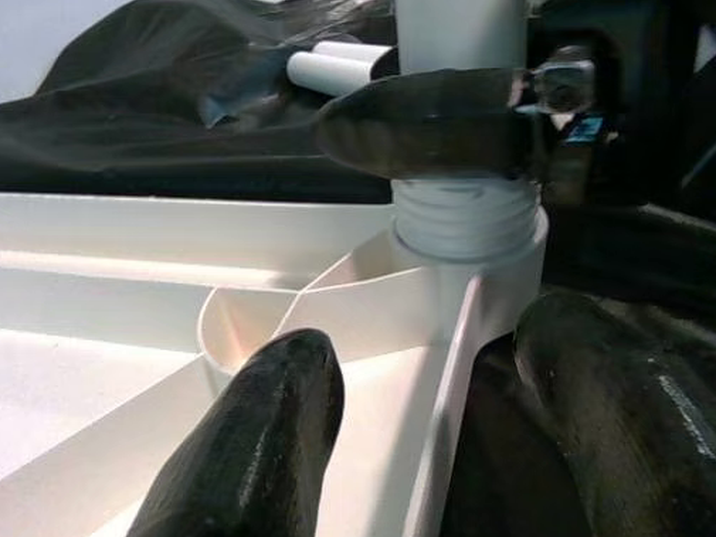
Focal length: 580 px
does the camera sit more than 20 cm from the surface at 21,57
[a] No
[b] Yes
[b]
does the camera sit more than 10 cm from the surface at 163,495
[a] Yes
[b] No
[b]
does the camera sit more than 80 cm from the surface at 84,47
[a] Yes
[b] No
[b]
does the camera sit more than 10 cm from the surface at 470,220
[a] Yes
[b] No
[a]
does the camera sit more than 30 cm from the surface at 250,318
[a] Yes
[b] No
[b]
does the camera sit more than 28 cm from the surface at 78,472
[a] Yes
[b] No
[b]
